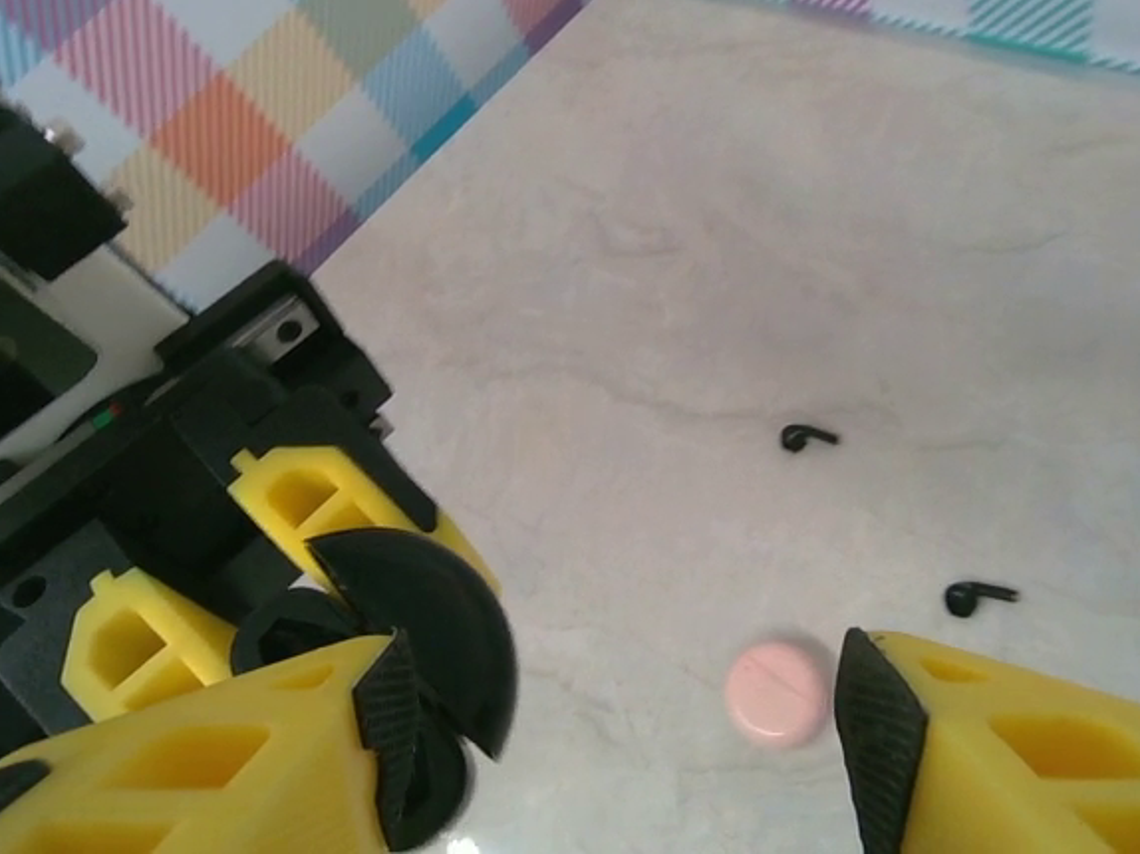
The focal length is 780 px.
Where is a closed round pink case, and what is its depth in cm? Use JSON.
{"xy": [779, 690], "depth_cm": 36.8}
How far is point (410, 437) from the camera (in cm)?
57.9
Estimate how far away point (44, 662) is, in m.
0.129
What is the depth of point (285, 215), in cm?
76.2
